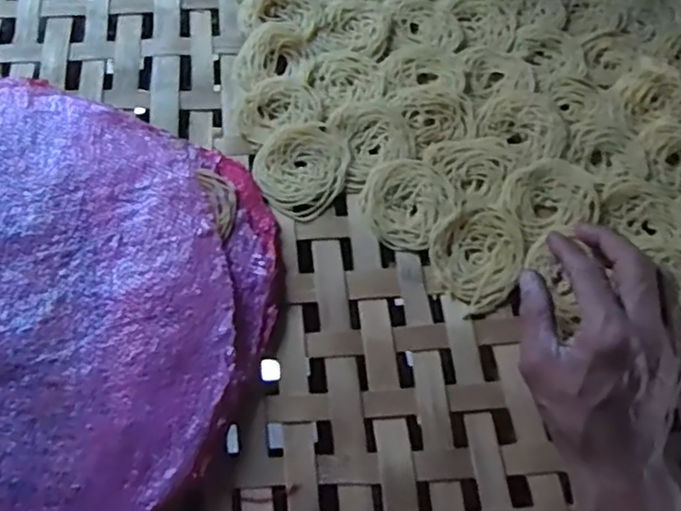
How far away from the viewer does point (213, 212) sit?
0.454m

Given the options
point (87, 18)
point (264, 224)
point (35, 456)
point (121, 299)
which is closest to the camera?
point (35, 456)

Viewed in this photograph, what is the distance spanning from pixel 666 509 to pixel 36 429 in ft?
1.181

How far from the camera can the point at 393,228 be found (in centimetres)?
48.2

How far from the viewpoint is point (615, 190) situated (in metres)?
0.494

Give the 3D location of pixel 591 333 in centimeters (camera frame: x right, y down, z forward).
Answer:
(14.2, 4.3, 38.7)

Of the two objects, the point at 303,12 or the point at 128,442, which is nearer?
the point at 128,442

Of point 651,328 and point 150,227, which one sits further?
point 150,227

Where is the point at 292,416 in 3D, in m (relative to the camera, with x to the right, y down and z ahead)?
(-0.034, 0.104, 0.434)

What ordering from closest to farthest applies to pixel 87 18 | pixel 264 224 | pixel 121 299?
pixel 121 299 → pixel 264 224 → pixel 87 18

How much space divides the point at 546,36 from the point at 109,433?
1.509 feet

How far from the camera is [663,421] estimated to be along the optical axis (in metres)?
0.397

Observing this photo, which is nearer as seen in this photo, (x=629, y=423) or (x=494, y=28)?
(x=629, y=423)

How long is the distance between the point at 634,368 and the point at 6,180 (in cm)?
42.7

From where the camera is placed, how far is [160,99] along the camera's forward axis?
0.503 m

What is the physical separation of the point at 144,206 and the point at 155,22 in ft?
0.616

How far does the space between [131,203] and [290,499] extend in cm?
22.6

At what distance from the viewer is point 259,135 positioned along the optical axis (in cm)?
49.9

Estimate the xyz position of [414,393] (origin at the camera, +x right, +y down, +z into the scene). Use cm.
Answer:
(4.7, 9.0, 44.4)

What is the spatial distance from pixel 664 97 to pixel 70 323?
1.595ft

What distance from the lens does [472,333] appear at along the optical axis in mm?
460

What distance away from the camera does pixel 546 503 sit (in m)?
0.426

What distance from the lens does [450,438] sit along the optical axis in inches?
17.08
